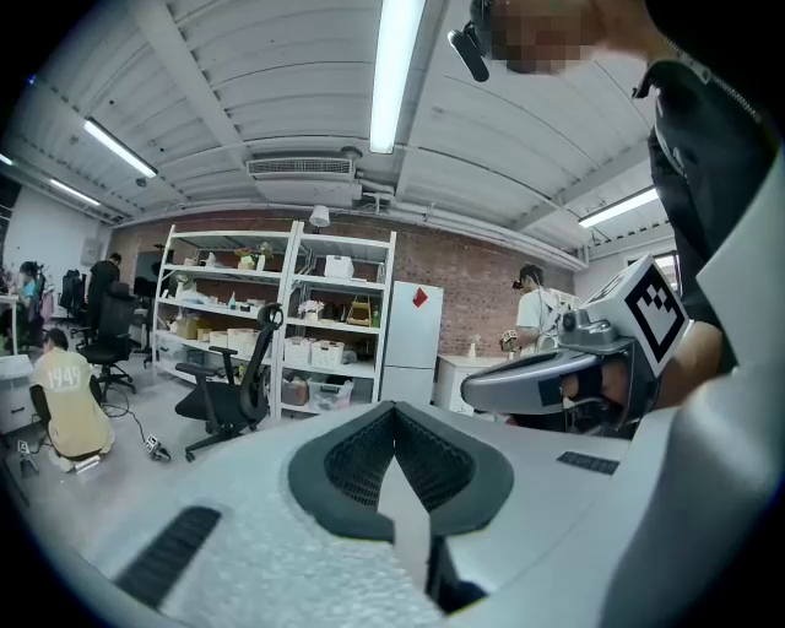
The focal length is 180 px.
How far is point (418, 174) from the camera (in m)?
2.010
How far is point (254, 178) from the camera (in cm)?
171.4
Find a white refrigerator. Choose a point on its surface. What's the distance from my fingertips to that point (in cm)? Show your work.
Where the fingertips would meet: pixel (405, 394), depth ≈ 11.0 cm
White refrigerator: pixel (415, 304), depth ≈ 183.8 cm
Forward = object depth − fingertip depth = 183.8 − 11.0 = 172.8 cm
Right of the fingertips ≈ 21.8 cm
Down from the fingertips ≈ -9.8 cm
Distance = √(forward² + right² + down²) = √(172.8² + 21.8² + (-9.8)²) = 174.4 cm
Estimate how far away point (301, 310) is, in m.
1.647
